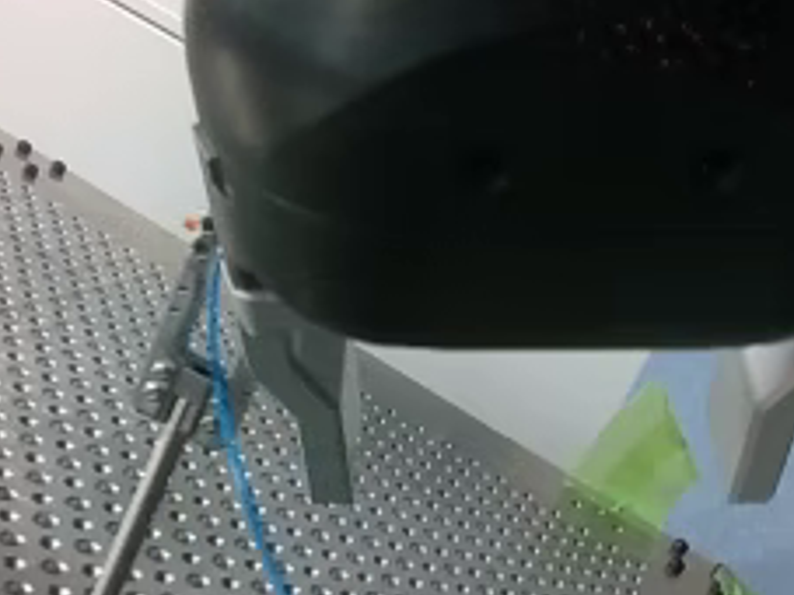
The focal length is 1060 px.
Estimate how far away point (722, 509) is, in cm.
90.0
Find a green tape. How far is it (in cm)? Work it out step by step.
Location: (638, 470)
Endpoints: (611, 505), (675, 422)
Apparent span = sqrt((675 - 611)**2 + (505 - 422)**2) = 105 px
True span ~ 7.0 cm
Distance = focal length * true span / apparent span = 1060 * 7.0 / 105 = 70.7 cm
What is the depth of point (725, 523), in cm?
89.2
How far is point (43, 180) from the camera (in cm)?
71.8
